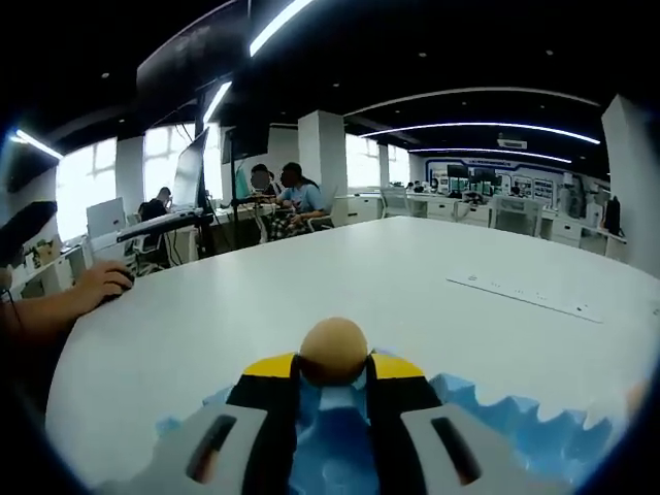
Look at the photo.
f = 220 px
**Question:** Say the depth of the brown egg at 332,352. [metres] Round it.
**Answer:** 0.10 metres.

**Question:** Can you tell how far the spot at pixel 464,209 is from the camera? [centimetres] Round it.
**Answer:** Looks like 204 centimetres.

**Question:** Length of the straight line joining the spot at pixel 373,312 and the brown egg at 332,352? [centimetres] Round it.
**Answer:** It comes to 15 centimetres.

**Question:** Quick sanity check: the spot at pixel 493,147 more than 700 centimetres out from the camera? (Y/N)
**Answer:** N

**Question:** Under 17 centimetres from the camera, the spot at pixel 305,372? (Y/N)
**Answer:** Y

